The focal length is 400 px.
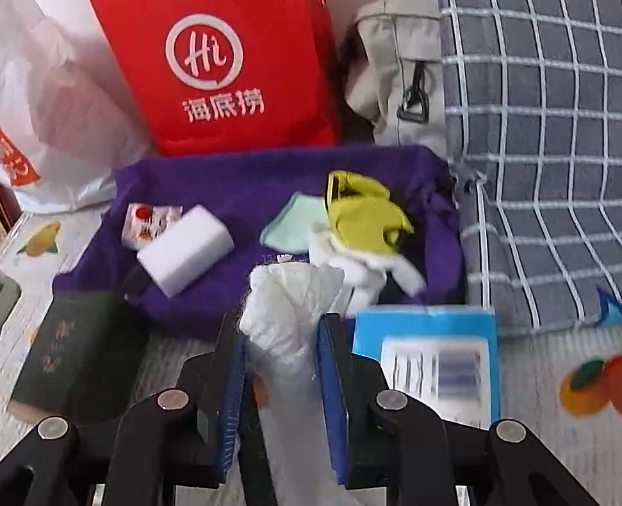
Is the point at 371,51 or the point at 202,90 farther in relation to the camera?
the point at 202,90

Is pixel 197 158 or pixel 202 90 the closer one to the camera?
pixel 202 90

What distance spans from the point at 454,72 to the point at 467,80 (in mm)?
13

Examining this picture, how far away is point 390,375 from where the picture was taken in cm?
21.3

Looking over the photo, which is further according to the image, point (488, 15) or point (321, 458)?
point (488, 15)

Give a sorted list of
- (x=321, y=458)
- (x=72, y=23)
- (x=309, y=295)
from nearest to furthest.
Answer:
(x=321, y=458) → (x=309, y=295) → (x=72, y=23)

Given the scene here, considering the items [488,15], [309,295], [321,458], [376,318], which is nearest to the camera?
[321,458]

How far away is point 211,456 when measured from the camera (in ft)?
0.217

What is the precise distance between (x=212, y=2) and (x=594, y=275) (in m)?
0.415

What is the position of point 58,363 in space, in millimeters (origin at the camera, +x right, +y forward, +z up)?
(-186, 244, -87)

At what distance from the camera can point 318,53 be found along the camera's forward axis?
0.358 metres

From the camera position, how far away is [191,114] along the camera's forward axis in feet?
1.364

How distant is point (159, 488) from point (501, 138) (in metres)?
0.341

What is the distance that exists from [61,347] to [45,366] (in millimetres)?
21

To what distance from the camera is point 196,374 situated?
0.288 feet

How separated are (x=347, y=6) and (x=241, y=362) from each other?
1.477 feet

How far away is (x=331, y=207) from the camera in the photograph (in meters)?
0.294

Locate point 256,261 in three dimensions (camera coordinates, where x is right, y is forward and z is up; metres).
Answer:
(-0.050, 0.359, -0.008)

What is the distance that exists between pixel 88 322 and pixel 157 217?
172 millimetres

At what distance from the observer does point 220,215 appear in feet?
1.359

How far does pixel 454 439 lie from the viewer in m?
0.073

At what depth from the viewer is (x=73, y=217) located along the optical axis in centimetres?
47.0

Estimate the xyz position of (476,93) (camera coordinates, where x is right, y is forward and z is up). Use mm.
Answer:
(139, 288, 129)
